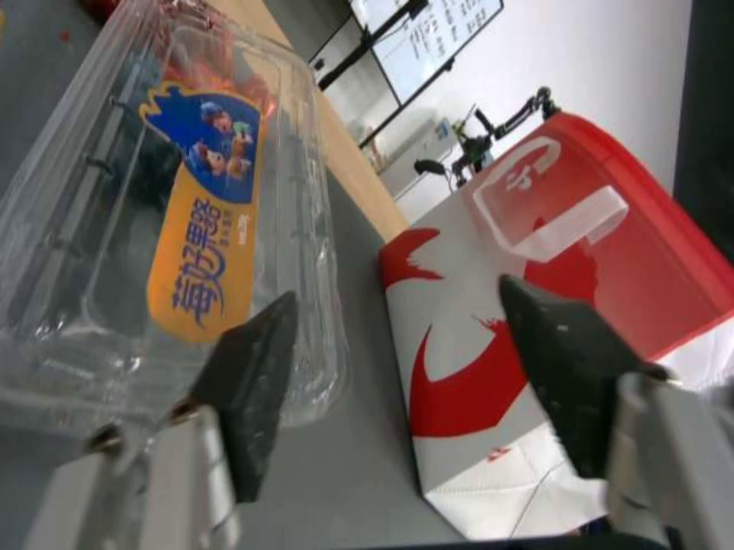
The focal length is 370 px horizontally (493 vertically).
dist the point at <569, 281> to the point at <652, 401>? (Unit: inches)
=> about 12.0 in
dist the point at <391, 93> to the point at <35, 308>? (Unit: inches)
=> about 115.0 in
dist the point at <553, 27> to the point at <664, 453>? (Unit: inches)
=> about 129.3 in
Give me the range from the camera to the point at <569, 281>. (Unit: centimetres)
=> about 34.6 cm
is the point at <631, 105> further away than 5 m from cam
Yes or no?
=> no
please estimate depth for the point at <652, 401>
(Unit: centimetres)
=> about 7.3 cm
